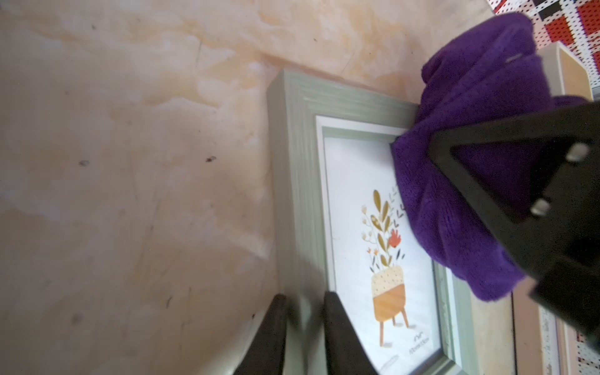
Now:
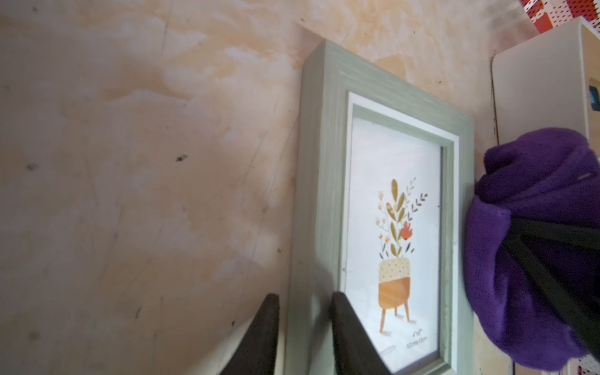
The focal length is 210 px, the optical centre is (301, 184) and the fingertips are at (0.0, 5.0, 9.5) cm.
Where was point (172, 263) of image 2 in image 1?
[200, 255]
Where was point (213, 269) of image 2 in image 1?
[236, 263]
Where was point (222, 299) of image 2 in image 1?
[243, 292]
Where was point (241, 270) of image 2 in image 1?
[261, 265]
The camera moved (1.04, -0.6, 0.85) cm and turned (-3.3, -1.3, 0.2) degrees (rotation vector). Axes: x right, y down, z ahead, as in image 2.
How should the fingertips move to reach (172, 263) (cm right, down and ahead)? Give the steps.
Match in image 1: (200, 255)
Lens distortion: small
Corrected for the turn = (200, 255) rotated by (3.3, 1.3, -0.2) degrees = (208, 241)
Shift in x = 208 - 172 = 36 px
Pixels from centre = 208 - 301 = -93 px
Depth = (focal length * move right - pixels from centre * move ahead) / shift = (210 * 1.04 - (-93) * 0.85) / 36 = (218.4 - (-79.05)) / 36 = 297.45 / 36 = 8.3 cm
Right of the camera ~ -5.1 cm
Down from the camera ~ 2.9 cm
Offset = (right, down, depth) - fingertips = (-5.1, 2.9, 8.3) - (0.0, 5.0, 9.5) = (-5.1, -2.1, -1.2) cm
Between the fingers? no
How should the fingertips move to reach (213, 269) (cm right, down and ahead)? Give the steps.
Match in image 1: (236, 263)
Lens distortion: small
Corrected for the turn = (236, 263) rotated by (3.3, 1.3, -0.2) degrees = (243, 249)
Shift in x = 243 - 213 = 30 px
Pixels from centre = 243 - 301 = -58 px
Depth = (focal length * move right - pixels from centre * move ahead) / shift = (210 * 1.04 - (-58) * 0.85) / 30 = (218.4 - (-49.3)) / 30 = 267.7 / 30 = 8.9 cm
Right of the camera ~ -3.7 cm
Down from the camera ~ 3.4 cm
Offset = (right, down, depth) - fingertips = (-3.7, 3.4, 8.9) - (0.0, 5.0, 9.5) = (-3.7, -1.6, -0.6) cm
Between the fingers? maybe
